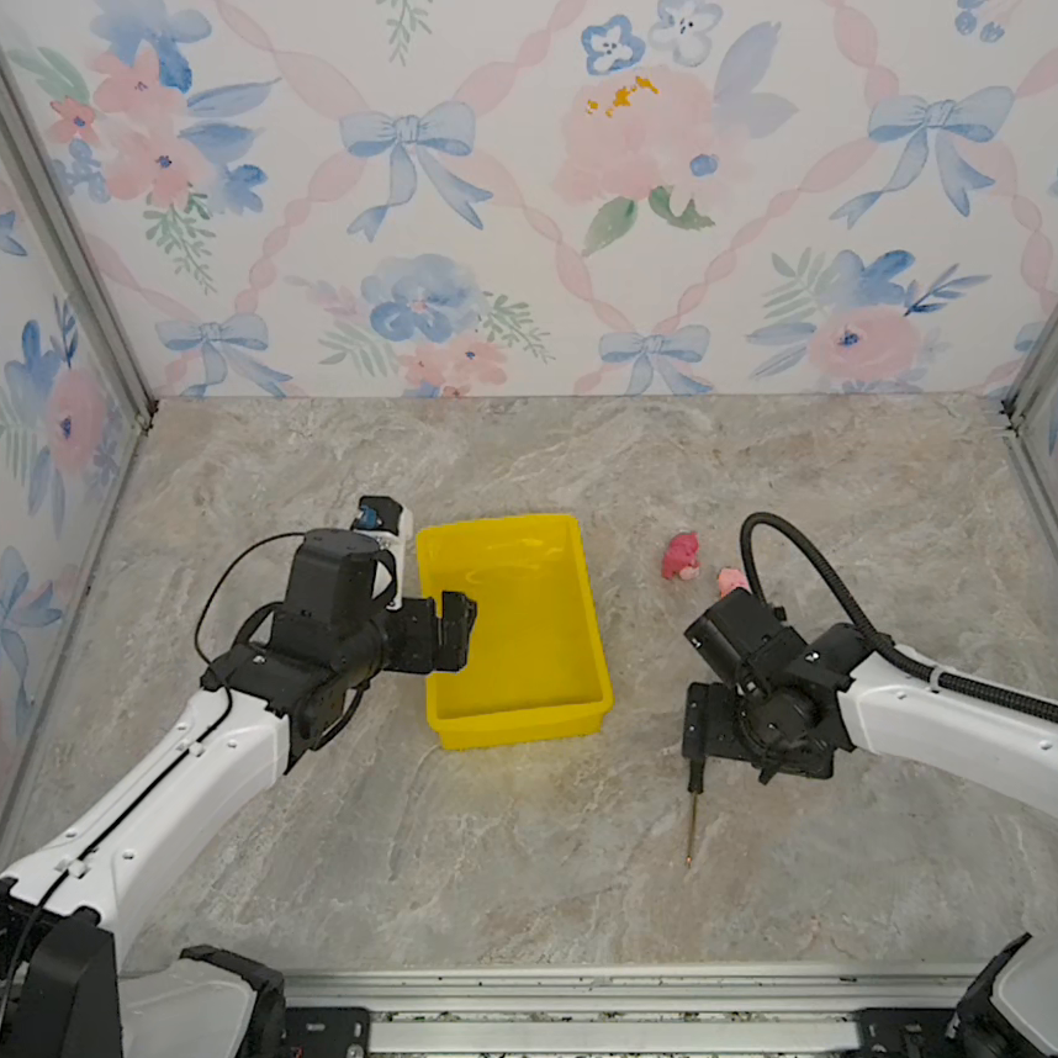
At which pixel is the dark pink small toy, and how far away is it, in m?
(682, 559), 1.030 m
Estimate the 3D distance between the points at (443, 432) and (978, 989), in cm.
81.7
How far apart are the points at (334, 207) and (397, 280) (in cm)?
11.7
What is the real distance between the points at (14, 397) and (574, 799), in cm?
71.9
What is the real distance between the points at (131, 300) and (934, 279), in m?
0.981
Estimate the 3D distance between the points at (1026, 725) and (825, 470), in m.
0.662
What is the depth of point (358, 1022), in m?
0.769
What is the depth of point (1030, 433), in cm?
125.0
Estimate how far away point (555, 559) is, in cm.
105.6
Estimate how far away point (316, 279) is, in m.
1.115
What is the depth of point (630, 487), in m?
1.143
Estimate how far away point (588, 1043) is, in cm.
77.0
